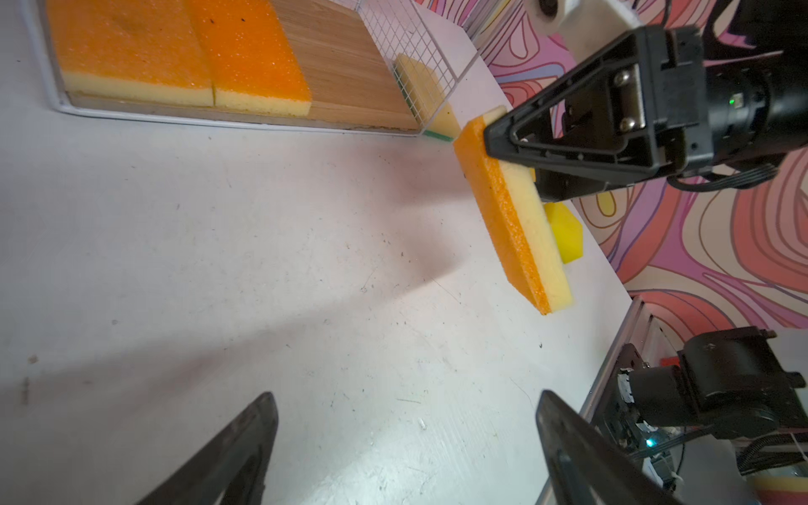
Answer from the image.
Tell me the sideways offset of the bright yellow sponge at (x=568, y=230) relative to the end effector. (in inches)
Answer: right 10.1
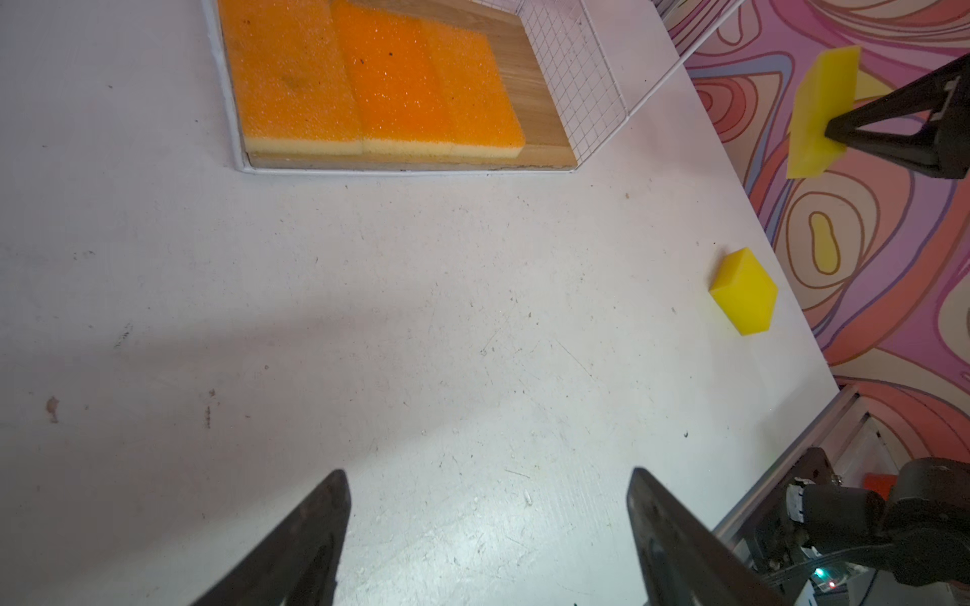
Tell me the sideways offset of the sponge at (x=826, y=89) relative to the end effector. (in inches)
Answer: right 11.8
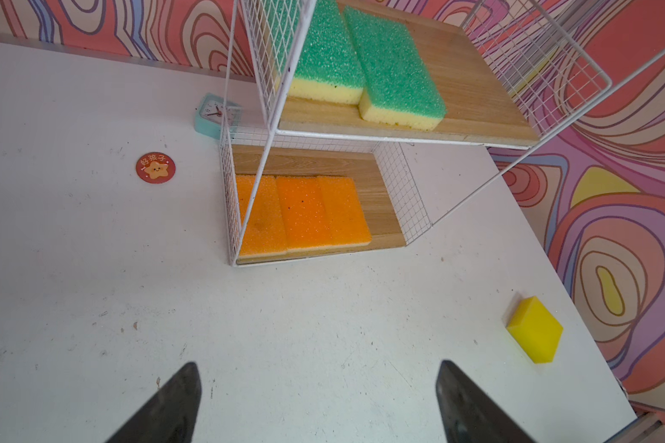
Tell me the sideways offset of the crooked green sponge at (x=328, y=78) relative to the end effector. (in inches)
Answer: right 0.4
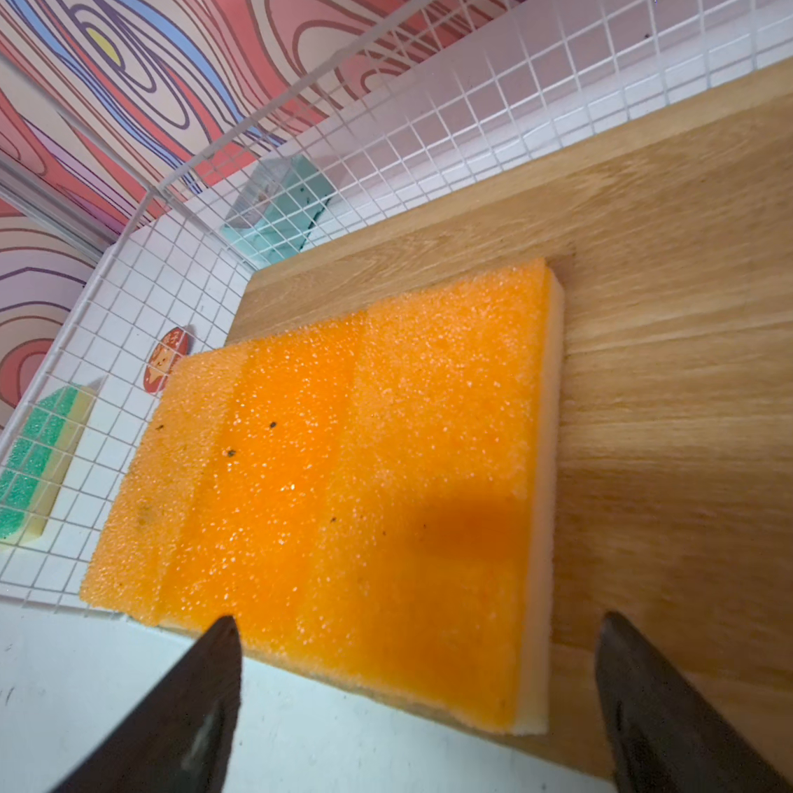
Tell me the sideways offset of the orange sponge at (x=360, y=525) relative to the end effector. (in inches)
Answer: left 0.5
